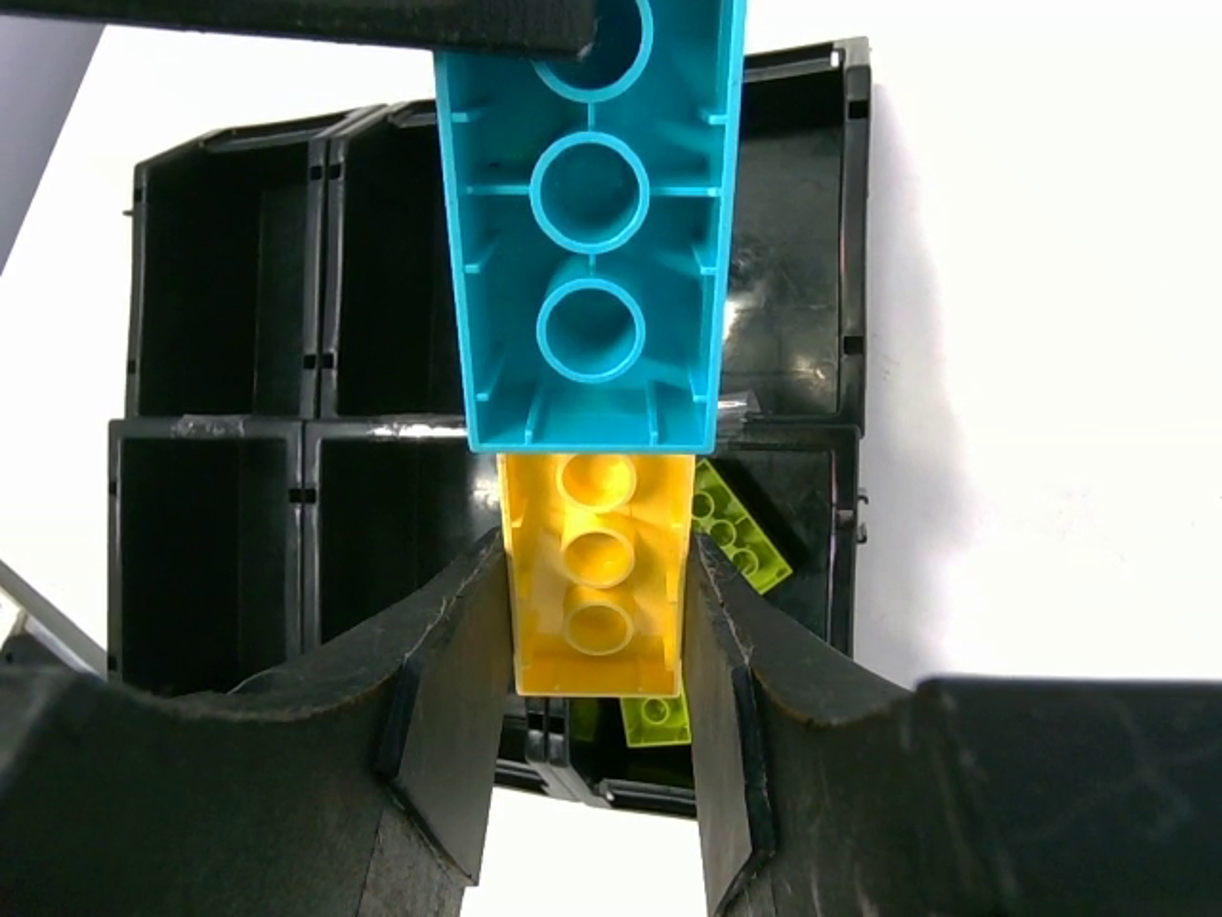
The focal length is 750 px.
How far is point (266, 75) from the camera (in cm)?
45.8
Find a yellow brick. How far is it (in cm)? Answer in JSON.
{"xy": [596, 524], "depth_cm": 12.8}
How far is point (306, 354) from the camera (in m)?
0.348
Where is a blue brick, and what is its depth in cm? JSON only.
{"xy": [592, 167], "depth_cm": 9.9}
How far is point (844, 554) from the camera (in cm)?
27.4
